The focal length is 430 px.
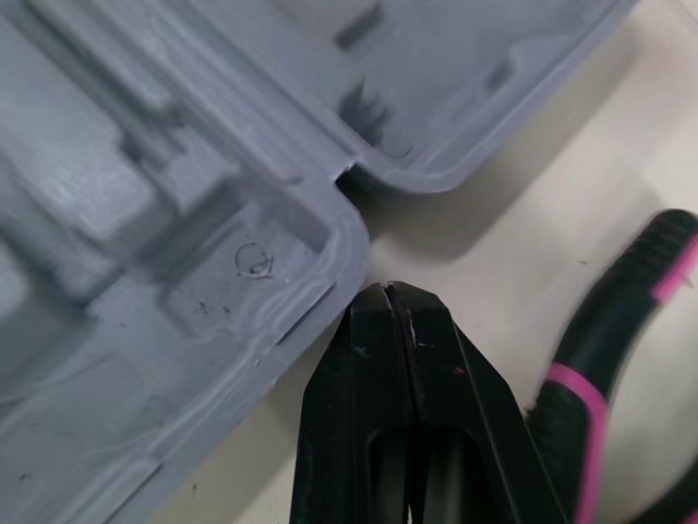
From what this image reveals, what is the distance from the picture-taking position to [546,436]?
0.280 ft

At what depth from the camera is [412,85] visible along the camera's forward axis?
111 millimetres

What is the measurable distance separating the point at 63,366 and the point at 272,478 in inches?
1.74

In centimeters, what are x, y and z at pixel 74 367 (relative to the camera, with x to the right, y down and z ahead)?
(-5.1, 2.0, 7.8)

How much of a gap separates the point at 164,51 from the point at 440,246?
75 mm

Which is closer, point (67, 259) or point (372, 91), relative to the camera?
point (67, 259)

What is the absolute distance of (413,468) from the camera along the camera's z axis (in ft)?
0.198

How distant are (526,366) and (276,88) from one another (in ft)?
0.283

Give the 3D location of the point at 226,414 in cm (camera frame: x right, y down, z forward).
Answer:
(-2.3, 2.8, 7.7)

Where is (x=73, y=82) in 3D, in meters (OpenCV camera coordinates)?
(-0.058, -0.037, 0.088)

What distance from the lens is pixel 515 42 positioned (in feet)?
0.400

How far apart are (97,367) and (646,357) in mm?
122

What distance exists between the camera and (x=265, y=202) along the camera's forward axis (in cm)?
9.2

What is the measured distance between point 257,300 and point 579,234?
0.085 metres

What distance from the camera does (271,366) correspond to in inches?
3.12

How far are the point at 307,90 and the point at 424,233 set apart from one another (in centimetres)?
4.3

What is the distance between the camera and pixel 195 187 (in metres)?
0.090

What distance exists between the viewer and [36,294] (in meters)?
0.083

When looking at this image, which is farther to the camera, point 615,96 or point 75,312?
point 615,96

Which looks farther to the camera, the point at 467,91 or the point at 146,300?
the point at 467,91

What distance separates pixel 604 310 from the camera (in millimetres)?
98
